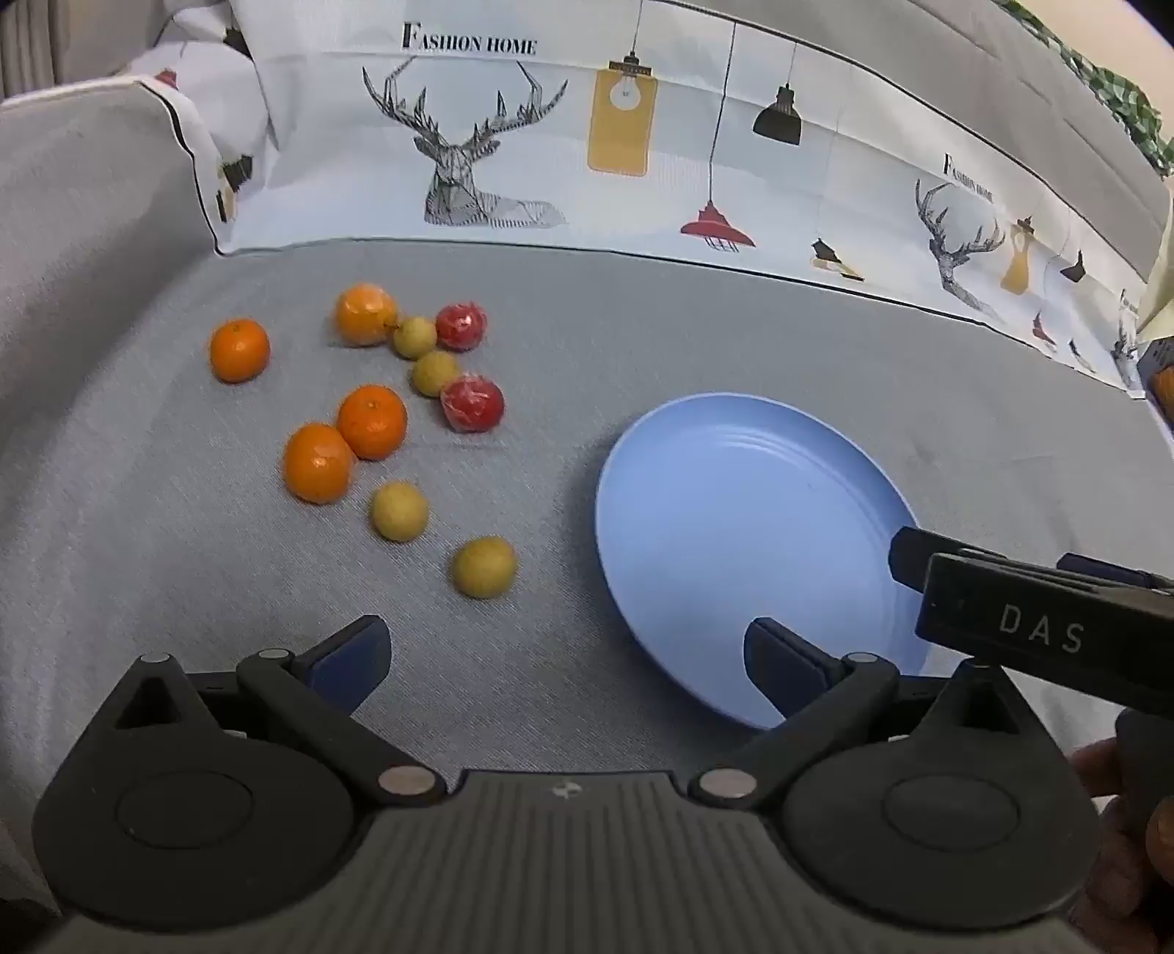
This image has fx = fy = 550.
Considering only the image's vertical axis, the way the bare orange at pixel (373,415) lies from the yellowish fruit at pixel (483,564) is up.
In this picture, the red fruit at pixel (475,405) is positioned, with respect to the blue plate at pixel (735,508), to the left.
To reach the yellowish fruit at pixel (483,564), the blue plate at pixel (735,508) would have to move horizontally in the image, toward the left.
With the blue plate at pixel (735,508) as the reference, the bare orange at pixel (373,415) lies to the left in the picture.
In image terms, the vertical direction the yellowish fruit at pixel (483,564) must move to reach the red fruit at pixel (475,405) is up.
